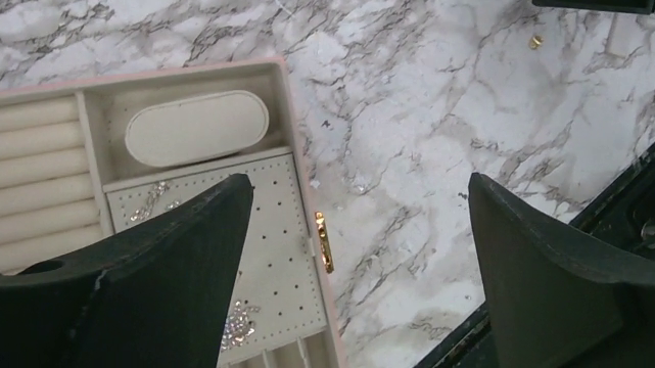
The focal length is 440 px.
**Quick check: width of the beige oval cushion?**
3.2 cm

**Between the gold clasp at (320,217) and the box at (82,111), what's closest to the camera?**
the box

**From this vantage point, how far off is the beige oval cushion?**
23.1 cm

